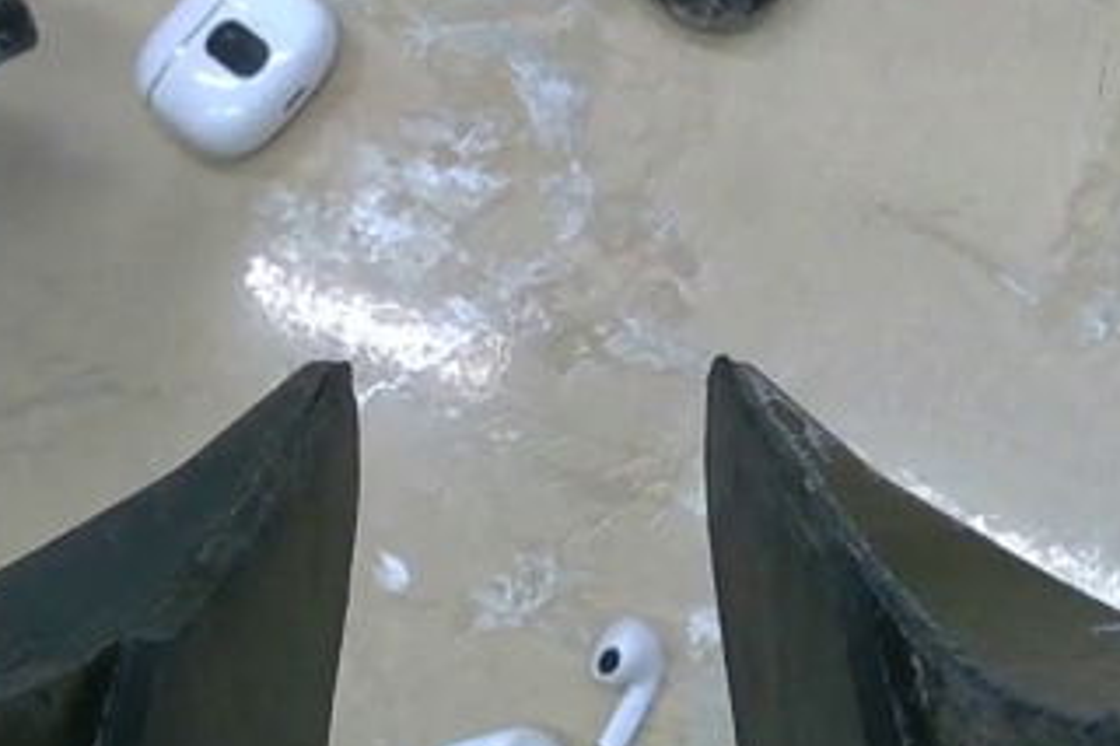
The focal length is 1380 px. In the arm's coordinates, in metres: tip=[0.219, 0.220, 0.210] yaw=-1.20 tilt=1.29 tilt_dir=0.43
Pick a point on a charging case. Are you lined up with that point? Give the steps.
Charging case: at (243, 50)
Spot straight below the gripper: (680, 626)
Gap right in the image ≈ -0.107 m
Gap up in the image ≈ 0.146 m
Image right, in the arm's axes = (cos(yaw), sin(yaw)) = (cos(-1.20), sin(-1.20)) = (0.362, -0.932)
Image up, in the arm's axes = (-sin(yaw), cos(yaw)) = (0.932, 0.362)
Move = gap right * image right + gap up * image up = -0.107 * (0.362, -0.932) + 0.146 * (0.932, 0.362) = (0.097, 0.153) m
New position = tip + move = (0.219, 0.220) + (0.097, 0.153) = (0.316, 0.373) m
Distance to move = sqrt(0.097^2 + 0.153^2) = 0.181 m
Lined up (within 0.02 m)? 0.181 >= 0.02, so no
